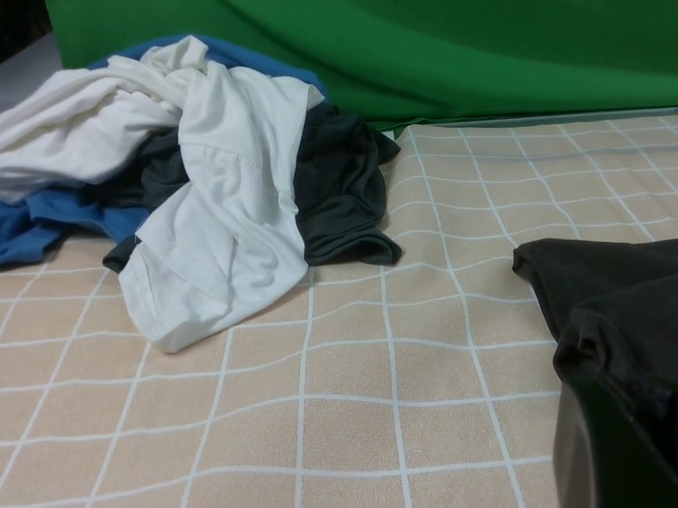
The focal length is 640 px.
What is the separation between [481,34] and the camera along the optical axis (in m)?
0.588

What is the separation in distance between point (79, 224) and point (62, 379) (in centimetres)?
17.7

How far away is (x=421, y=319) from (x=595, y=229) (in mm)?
158

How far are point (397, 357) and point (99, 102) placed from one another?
312 millimetres

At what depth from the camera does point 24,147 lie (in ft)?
1.631

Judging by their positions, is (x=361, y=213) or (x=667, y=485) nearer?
(x=667, y=485)

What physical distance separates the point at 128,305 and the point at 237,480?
152 millimetres

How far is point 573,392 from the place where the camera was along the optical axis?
4.21 inches

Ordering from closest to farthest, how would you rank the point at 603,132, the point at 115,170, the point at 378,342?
the point at 378,342
the point at 115,170
the point at 603,132

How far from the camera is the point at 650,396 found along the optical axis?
10.2 centimetres

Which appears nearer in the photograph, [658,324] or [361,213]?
[658,324]

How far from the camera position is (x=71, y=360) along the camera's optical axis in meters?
0.374

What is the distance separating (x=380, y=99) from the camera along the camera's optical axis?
622 millimetres

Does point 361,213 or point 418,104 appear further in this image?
point 418,104

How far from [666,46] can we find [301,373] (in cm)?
48.2

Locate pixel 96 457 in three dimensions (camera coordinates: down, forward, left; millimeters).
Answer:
(98, 312, 116)

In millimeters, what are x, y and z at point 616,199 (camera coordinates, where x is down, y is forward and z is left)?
(-41, 475, -209)

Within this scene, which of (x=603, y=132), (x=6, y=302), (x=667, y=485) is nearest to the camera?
(x=667, y=485)

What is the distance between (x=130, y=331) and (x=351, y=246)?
0.149 metres

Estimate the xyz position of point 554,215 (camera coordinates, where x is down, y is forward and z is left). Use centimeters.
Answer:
(-2.8, 46.1, -15.8)

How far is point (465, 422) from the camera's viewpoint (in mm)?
307

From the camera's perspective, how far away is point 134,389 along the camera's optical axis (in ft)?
1.146

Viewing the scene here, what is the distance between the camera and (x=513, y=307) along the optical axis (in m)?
0.376
